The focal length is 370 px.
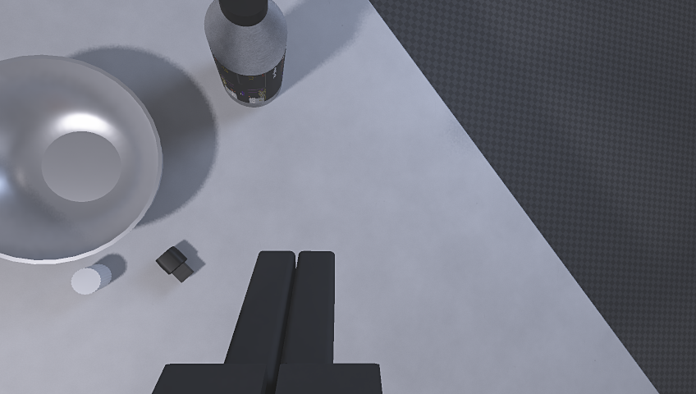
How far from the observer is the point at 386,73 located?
403mm

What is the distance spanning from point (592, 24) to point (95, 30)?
1.46 meters

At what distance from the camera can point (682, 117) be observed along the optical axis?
1323 millimetres

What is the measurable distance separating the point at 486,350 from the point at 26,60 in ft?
1.66

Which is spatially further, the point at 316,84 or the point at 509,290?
the point at 509,290

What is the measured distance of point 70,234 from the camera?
317 millimetres

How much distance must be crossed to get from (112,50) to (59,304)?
235 millimetres

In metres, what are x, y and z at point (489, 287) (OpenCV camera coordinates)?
(0.161, 0.103, 0.421)

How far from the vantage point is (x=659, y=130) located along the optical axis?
1.30 metres

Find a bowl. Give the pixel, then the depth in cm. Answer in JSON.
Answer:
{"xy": [70, 159], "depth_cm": 33.3}

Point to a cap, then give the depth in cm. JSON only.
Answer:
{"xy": [91, 279], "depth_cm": 31.7}

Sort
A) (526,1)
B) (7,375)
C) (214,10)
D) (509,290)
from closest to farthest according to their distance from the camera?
1. (214,10)
2. (7,375)
3. (509,290)
4. (526,1)

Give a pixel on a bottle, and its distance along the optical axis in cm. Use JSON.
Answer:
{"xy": [248, 48], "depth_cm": 25.4}

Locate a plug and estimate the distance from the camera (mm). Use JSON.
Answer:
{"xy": [175, 263], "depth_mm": 336}

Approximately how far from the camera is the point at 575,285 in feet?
1.46

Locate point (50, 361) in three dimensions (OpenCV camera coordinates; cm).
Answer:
(-26.3, 14.5, 32.8)

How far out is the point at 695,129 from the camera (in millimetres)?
1334

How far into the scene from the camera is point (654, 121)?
1.30 m

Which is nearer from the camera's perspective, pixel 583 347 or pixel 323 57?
pixel 323 57

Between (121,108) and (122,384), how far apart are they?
249 millimetres

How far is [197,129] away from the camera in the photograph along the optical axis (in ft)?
1.18
